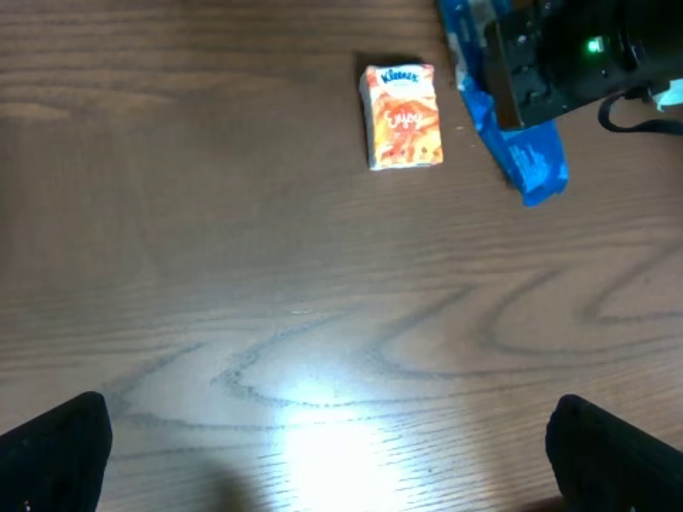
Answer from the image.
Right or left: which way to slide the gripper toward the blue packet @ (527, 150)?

Right, judging by the image.

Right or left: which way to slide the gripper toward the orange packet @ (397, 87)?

Right, judging by the image.

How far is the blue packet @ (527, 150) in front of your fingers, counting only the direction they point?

Something like 0.291 meters.

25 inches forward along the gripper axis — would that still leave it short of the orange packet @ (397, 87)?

no

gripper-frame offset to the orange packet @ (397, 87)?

Move 0.053 meters to the right, 0.035 meters up and 0.289 meters forward.

